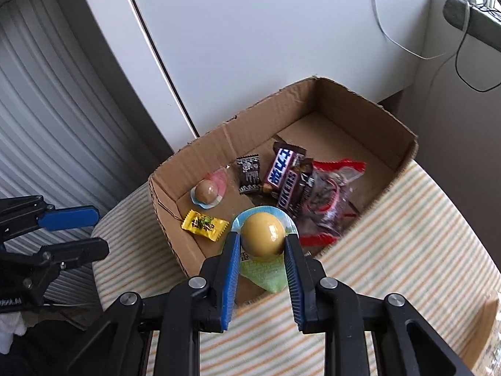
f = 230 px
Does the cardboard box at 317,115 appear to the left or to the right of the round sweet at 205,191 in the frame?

right

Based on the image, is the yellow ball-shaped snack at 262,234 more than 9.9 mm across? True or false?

true

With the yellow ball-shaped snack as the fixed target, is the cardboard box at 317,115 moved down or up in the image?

down

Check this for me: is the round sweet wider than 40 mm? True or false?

false

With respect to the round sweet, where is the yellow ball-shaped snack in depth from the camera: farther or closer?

closer

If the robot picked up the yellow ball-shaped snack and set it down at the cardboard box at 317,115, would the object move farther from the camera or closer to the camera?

farther

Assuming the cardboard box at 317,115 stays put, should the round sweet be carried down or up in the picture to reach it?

up

